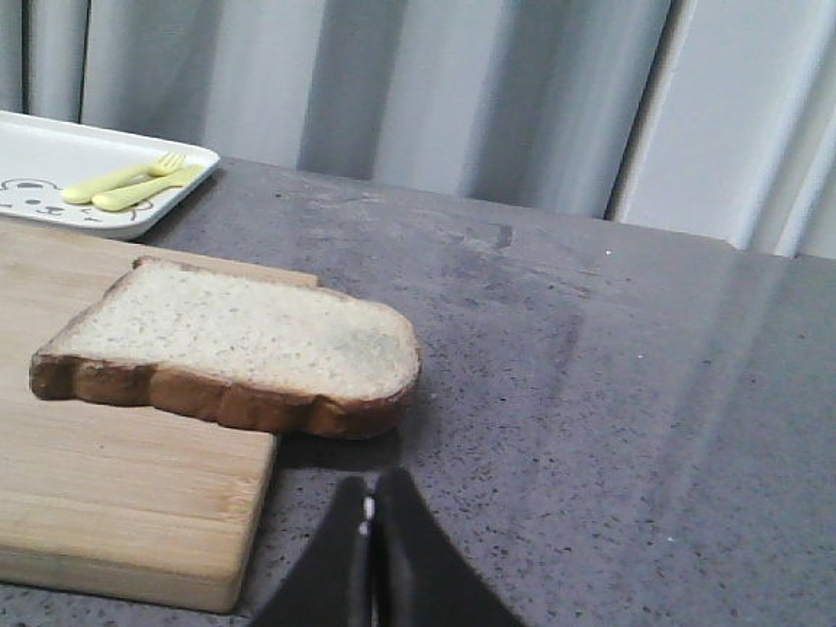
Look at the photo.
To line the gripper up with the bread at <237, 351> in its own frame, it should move 5.5 cm to the left and 3.4 cm down.
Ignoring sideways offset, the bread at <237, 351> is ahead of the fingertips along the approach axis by 15.9 cm.
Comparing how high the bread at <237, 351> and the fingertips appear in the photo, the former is higher.
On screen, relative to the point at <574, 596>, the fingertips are higher.
